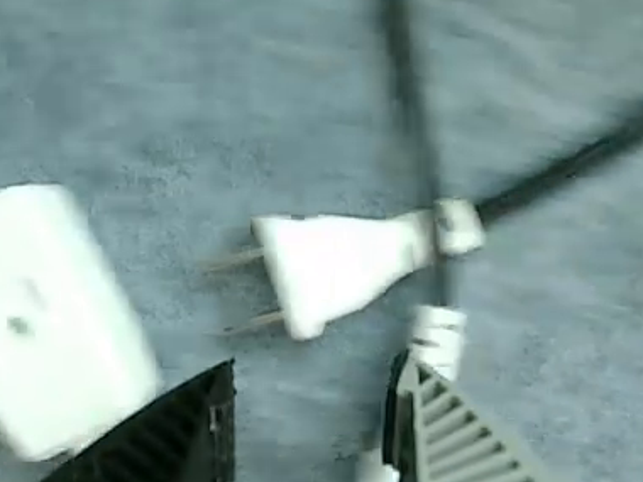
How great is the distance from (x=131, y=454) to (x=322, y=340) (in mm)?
49

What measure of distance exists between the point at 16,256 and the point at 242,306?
0.042m

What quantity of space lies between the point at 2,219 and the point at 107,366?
1.23 inches

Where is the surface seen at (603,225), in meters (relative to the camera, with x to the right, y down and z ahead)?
(0.049, -0.003, 0.138)

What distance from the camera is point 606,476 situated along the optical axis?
14.4cm

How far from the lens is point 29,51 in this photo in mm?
138

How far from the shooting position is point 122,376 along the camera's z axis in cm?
13.2

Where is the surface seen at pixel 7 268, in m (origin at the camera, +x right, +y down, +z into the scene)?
(-0.054, 0.005, 0.129)

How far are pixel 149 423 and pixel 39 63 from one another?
7.0 centimetres

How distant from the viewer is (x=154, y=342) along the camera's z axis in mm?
145

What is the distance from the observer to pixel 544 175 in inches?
5.52

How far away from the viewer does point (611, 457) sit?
0.470ft

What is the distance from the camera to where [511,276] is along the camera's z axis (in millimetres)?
140

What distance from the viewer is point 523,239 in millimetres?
139

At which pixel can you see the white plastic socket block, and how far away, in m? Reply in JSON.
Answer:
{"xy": [29, 320], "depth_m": 0.130}
